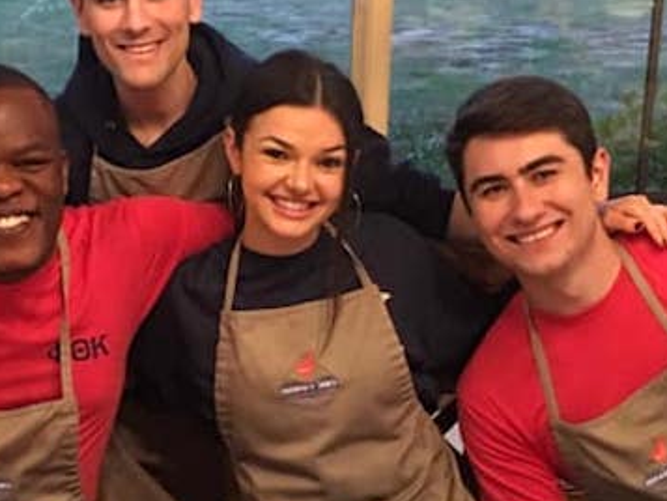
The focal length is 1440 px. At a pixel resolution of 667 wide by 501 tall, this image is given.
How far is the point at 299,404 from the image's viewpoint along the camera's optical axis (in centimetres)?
211

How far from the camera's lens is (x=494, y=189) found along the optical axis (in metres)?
2.09

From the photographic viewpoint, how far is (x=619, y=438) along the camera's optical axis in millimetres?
2094

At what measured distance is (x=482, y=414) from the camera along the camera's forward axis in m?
2.12

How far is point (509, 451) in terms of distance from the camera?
212 cm

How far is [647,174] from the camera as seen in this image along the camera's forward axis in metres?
3.73

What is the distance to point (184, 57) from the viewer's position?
96.3 inches

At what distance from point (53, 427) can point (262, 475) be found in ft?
1.05

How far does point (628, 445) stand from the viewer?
2.10m

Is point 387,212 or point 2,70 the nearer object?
point 2,70

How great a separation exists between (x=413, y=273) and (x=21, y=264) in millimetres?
613

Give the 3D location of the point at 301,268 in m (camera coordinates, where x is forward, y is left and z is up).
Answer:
(2.17, 0.05, -0.03)

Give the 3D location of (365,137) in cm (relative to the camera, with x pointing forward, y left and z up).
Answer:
(233, -5, 18)

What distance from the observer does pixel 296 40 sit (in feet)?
11.3

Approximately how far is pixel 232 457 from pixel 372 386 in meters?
0.25

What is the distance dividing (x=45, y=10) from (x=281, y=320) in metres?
1.63

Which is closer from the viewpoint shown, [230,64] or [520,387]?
[520,387]

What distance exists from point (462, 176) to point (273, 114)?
0.97 ft

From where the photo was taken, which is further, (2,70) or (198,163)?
(198,163)

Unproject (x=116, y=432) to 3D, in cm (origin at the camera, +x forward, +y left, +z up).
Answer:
(236, 36, -30)

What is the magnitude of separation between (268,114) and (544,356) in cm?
53
